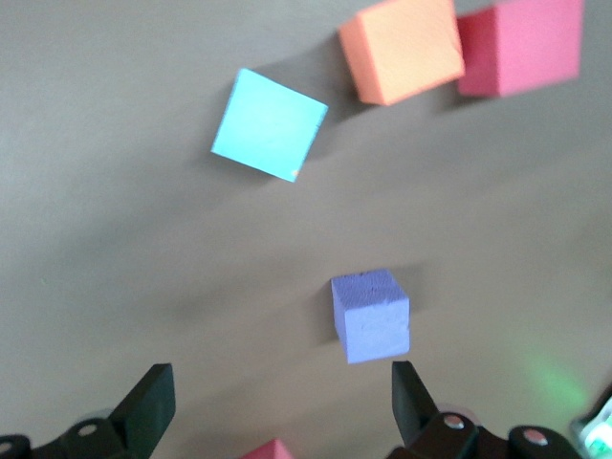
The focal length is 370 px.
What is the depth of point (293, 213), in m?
0.338
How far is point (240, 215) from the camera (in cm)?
33.3
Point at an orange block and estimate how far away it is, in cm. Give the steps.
Location: (402, 51)
Endpoints: (348, 66), (457, 28)
Span in pixels = sqrt((457 - 348)^2 + (66 - 28)^2) = 115 px
Actual span ≈ 8.1 cm
Depth = focal length * actual span / span in pixels = 370 * 8.1 / 115 = 26.1 cm
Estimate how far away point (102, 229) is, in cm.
32.1
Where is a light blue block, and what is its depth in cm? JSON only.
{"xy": [270, 124], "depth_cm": 24.9}
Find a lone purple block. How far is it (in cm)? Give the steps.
Location: (371, 316)
Endpoints: (365, 272), (380, 359)
Span in pixels = sqrt((380 - 365)^2 + (359 - 272)^2) = 88 px
Actual span ≈ 8.2 cm
Depth = focal length * actual span / span in pixels = 370 * 8.2 / 88 = 34.5 cm
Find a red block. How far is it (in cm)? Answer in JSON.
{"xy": [521, 47], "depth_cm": 24.9}
